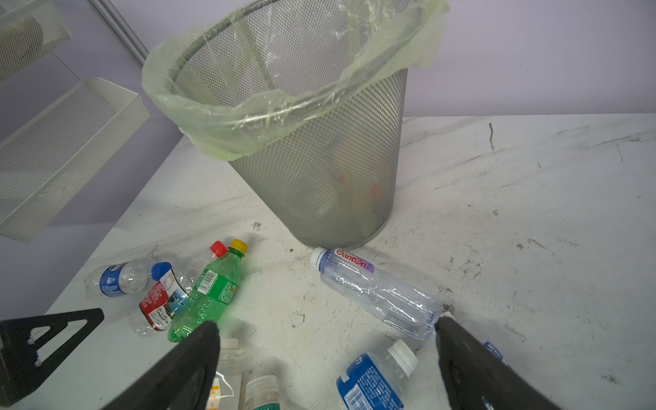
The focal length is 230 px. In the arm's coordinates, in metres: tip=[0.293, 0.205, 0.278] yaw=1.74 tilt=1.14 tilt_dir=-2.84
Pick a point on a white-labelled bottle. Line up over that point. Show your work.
White-labelled bottle: pixel (399, 303)
Spot straight below the gripper: (373, 364)
Gap right in the image ~ 0.040 m
Gap up in the image ~ 0.058 m
Image right, in the arm's axes = (cos(yaw), sin(yaw)) = (cos(1.74), sin(1.74)) = (-0.168, 0.986)
Image up, in the arm's axes = (-sin(yaw), cos(yaw)) = (-0.986, -0.168)
Move = gap right * image right + gap up * image up = 0.040 * (-0.168, 0.986) + 0.058 * (-0.986, -0.168) = (-0.064, 0.030) m
Target = tip + move = (0.293, 0.205) + (-0.064, 0.030) = (0.229, 0.235) m
Distance to move = sqrt((-0.064)**2 + 0.030**2) = 0.071 m
Already lined up (within 0.02 m)? 0.071 >= 0.02, so no
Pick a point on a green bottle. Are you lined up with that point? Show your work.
Green bottle: pixel (213, 294)
Spot straight below the gripper: (373, 364)
Gap right in the image ~ -0.230 m
Gap up in the image ~ 0.088 m
Image right, in the arm's axes = (cos(yaw), sin(yaw)) = (cos(1.74), sin(1.74)) = (-0.168, 0.986)
Image up, in the arm's axes = (-sin(yaw), cos(yaw)) = (-0.986, -0.168)
Move = gap right * image right + gap up * image up = -0.230 * (-0.168, 0.986) + 0.088 * (-0.986, -0.168) = (-0.048, -0.242) m
Target = tip + move = (0.293, 0.205) + (-0.048, -0.242) = (0.245, -0.037) m
Distance to move = sqrt((-0.048)**2 + (-0.242)**2) = 0.247 m
Lined up (within 0.02 m)? 0.247 >= 0.02, so no
